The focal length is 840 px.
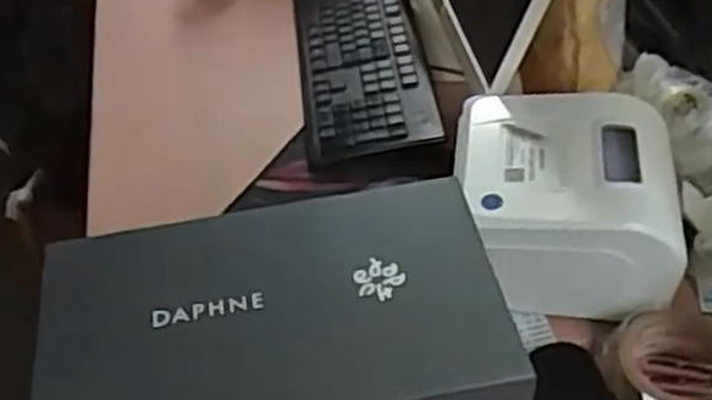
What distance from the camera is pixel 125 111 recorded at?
1170 millimetres

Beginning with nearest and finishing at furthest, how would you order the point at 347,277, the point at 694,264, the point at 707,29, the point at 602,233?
the point at 347,277 → the point at 602,233 → the point at 694,264 → the point at 707,29

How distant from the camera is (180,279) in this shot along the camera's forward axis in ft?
1.85

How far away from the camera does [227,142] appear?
106.4 centimetres

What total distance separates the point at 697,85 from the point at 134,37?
754mm

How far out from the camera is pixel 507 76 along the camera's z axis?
830 mm

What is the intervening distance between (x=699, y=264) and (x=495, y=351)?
34.3 centimetres

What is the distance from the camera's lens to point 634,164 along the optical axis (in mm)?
713

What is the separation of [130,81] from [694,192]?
75.9cm

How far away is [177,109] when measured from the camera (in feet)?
3.70

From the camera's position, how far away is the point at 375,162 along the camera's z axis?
2.848 feet

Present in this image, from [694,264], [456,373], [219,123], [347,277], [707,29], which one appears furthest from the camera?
[219,123]

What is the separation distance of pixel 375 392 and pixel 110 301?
181mm

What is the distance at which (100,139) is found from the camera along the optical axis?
1.18m

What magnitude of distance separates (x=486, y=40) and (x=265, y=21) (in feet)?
1.12

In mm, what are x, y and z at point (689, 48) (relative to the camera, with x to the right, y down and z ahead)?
(366, -167, 912)

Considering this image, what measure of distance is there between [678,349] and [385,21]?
0.51 metres

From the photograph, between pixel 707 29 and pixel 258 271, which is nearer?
pixel 258 271

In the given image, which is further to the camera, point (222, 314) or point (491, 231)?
point (491, 231)

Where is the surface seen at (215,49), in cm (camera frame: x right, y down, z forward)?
(-18.6, -20.1, 112.2)

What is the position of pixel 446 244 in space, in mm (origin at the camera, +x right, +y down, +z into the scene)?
(62, 30, 572)

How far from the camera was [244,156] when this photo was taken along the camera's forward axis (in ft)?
3.45
